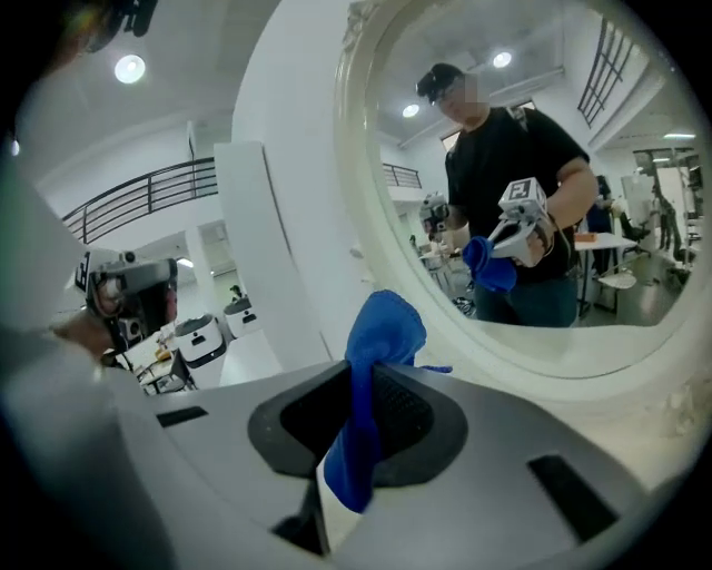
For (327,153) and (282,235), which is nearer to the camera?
(327,153)

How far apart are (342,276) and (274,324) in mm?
463

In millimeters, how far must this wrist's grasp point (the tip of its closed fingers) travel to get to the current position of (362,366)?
12

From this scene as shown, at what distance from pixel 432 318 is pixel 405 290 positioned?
0.193 ft

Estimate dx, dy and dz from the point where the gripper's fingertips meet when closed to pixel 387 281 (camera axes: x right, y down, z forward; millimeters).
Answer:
(52, -53, 160)

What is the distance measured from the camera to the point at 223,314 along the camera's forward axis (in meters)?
1.930

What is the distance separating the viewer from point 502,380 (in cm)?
16.8

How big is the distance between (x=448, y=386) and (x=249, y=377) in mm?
967

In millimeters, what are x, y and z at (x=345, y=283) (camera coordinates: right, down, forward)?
(-40, 6, 471)

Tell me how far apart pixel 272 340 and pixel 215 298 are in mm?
2005

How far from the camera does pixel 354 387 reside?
0.318 ft

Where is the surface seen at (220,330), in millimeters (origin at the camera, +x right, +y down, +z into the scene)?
(-1814, 638, 1784)

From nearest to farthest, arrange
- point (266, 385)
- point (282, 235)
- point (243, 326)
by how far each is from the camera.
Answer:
point (266, 385), point (282, 235), point (243, 326)

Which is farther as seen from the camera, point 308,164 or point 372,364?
point 308,164

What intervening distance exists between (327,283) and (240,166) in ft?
2.409

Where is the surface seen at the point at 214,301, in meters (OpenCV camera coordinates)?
(-2.013, 0.274, 1.891)

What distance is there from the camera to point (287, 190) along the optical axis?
1.911 feet

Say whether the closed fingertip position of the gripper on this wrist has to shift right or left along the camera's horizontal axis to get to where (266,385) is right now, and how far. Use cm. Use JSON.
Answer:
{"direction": "left", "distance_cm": 3.8}

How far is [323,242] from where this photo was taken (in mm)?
492

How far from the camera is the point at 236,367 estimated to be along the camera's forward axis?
32.06 inches

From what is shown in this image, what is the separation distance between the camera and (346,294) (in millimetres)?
491

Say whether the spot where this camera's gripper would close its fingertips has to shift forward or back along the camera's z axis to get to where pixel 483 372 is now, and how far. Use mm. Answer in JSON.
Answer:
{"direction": "forward", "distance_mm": 80}

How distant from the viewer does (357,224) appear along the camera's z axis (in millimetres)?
273

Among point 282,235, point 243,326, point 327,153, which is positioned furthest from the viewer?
point 243,326

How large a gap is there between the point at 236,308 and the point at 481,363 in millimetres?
2182

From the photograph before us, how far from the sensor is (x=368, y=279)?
0.309 metres

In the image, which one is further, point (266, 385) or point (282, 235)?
point (282, 235)
